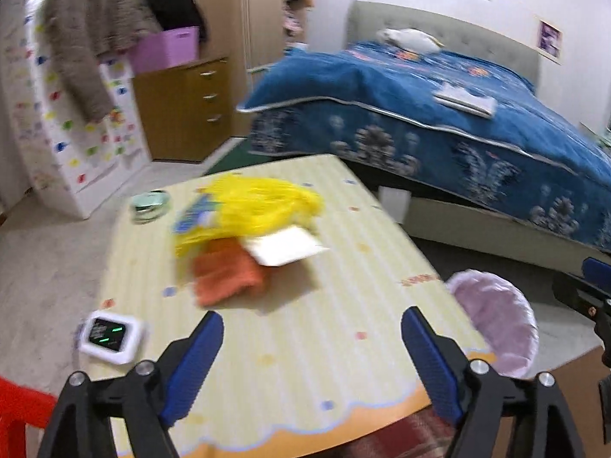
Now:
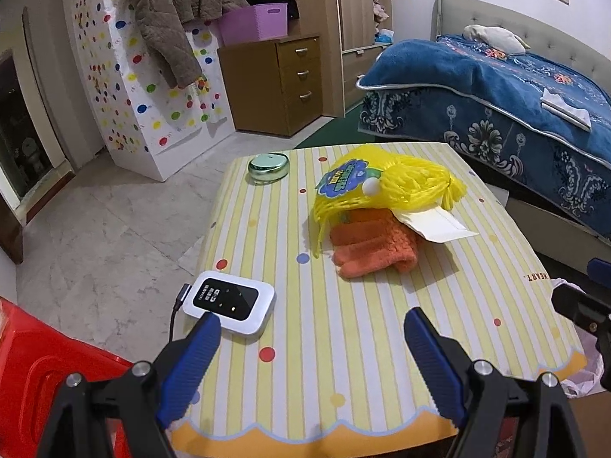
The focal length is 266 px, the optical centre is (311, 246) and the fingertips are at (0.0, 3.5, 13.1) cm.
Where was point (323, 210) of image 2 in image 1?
[179, 246]
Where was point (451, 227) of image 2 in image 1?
[299, 246]
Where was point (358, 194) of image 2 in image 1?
[203, 228]
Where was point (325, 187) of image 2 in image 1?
[179, 224]
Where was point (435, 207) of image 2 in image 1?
[290, 226]
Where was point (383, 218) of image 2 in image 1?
[233, 246]
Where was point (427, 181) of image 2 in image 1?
[273, 204]
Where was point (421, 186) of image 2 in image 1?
[265, 210]
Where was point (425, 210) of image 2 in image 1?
[277, 232]
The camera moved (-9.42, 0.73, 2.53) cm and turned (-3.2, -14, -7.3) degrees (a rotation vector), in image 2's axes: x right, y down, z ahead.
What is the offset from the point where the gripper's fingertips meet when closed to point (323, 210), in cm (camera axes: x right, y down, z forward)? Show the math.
Same point in image 1: (179, 246)
Lens distortion: too large to triangulate
Estimated depth ≈ 28.8 cm
Right of the camera = (x - centre x) * depth / focal length = (323 - 311) * 28.8 / 266 = 1.3 cm
Down from the camera = (y - centre y) * depth / focal length = (210 - 246) * 28.8 / 266 = -3.9 cm
From the fingertips = (right, down, depth) - fingertips = (1.3, -3.9, 28.8) - (0.0, 3.5, 13.1) = (1.3, -7.4, 15.7) cm
Between the fingers? no
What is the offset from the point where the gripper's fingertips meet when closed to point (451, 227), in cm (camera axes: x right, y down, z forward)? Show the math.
Same point in image 1: (299, 246)
Lens distortion: too large to triangulate
Estimated depth ≈ 26.3 cm
Right of the camera ≈ 15.4 cm
Down from the camera ≈ -2.1 cm
From the fingertips = (right, down, depth) - fingertips = (15.4, -2.1, 26.3) - (0.0, 3.5, 13.1) = (15.4, -5.6, 13.2) cm
Between the fingers? no
